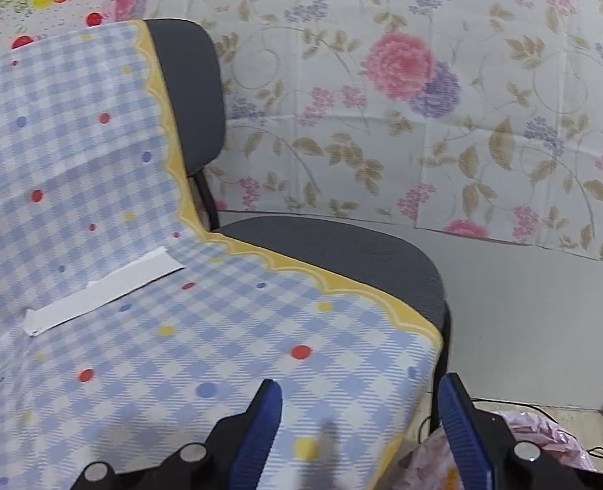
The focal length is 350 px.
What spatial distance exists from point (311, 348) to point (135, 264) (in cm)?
29.6

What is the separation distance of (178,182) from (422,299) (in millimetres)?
366

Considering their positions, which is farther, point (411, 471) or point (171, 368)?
point (411, 471)

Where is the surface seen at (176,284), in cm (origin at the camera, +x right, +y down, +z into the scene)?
(-13.7, 3.8, 35.8)

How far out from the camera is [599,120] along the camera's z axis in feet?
1.216

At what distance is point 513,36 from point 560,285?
44.7cm

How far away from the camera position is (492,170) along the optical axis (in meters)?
0.484

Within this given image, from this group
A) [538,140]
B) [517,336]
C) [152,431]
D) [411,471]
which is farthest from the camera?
[517,336]

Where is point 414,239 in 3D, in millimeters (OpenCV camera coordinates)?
(197, -12, 587)

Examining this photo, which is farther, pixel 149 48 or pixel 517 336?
pixel 517 336

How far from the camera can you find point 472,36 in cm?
41.1

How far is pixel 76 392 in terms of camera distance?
20.6 centimetres

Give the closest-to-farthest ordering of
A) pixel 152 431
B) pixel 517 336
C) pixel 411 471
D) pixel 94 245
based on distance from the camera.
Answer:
pixel 152 431, pixel 411 471, pixel 94 245, pixel 517 336

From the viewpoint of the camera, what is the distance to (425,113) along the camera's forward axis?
19.38 inches

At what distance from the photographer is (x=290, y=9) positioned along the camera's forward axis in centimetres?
49.5

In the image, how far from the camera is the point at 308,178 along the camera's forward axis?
0.615m

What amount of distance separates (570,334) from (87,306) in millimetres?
812

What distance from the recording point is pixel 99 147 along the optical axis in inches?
14.89

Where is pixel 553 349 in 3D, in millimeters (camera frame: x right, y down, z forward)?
(518, 201, 552)

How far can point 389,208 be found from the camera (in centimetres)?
58.2

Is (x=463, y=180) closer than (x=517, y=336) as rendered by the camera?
Yes

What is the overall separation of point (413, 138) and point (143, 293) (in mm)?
442

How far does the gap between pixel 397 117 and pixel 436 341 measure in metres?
0.383
